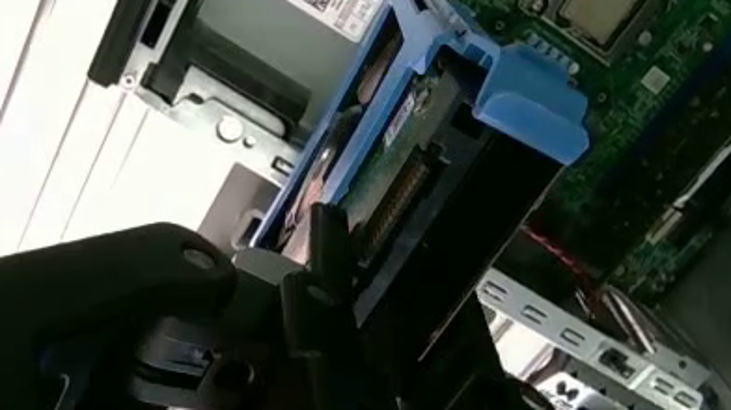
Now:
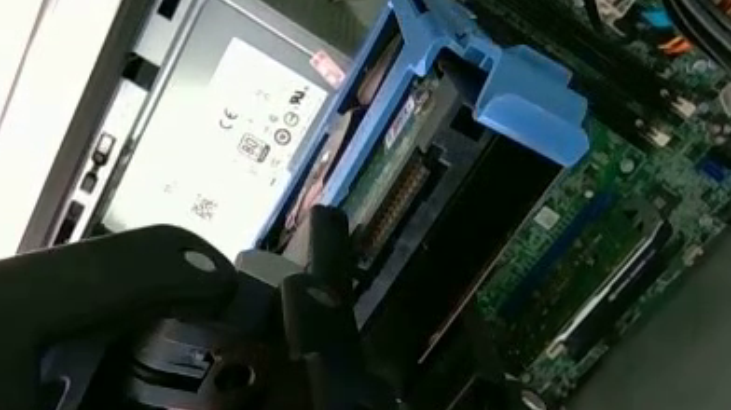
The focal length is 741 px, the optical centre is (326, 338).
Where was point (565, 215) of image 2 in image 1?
[676, 76]
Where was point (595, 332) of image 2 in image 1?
[700, 216]
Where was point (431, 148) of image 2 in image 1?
moved
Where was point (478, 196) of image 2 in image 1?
moved
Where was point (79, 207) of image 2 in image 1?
out of view
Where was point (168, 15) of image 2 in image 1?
out of view
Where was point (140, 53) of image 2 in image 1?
out of view
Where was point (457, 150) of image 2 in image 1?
moved
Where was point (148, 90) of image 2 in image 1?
out of view
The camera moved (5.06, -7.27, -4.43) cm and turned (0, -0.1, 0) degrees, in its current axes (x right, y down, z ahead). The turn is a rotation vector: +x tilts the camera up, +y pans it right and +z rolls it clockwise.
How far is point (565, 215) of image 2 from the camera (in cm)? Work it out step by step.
Match in image 1: (676, 76)
Lens distortion: small
With the camera's turn undone = (676, 76) rotated by (0, 0.1, 0) degrees = (678, 76)
Shift in y = 76 - 215 = -139 px
Pixels from centre = 76 - 338 = -262 px
Depth = (focal length * move down - pixels from centre * move ahead) / shift = (741 * (-7.27) - (-262) * (-4.43)) / (-139) = (-5387.07 - 1160.66) / (-139) = -6547.73 / (-139) = 47.1 cm
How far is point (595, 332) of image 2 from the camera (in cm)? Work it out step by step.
Match in image 1: (700, 216)
Lens distortion: small
With the camera's turn undone = (700, 216) rotated by (0, 0.1, 0) degrees = (702, 216)
Shift in y = 216 - 332 = -116 px
Pixels from centre = 216 - 338 = -122 px
Depth = (focal length * move down - pixels from centre * move ahead) / shift = (741 * (-7.27) - (-122) * (-4.43)) / (-116) = (-5387.07 - 540.46) / (-116) = -5927.53 / (-116) = 51.1 cm
